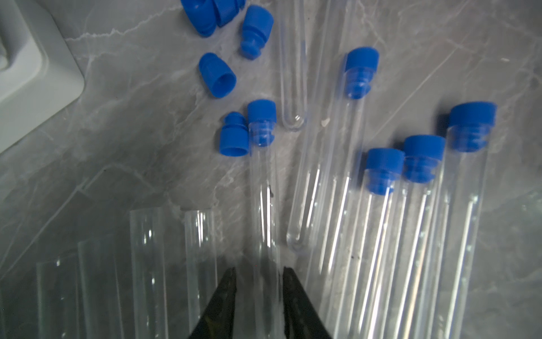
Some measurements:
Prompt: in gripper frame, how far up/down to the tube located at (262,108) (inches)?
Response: 2.8 up

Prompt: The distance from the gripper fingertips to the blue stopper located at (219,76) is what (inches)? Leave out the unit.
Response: 3.9

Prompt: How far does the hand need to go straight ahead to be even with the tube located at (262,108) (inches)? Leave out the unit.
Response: 1.5

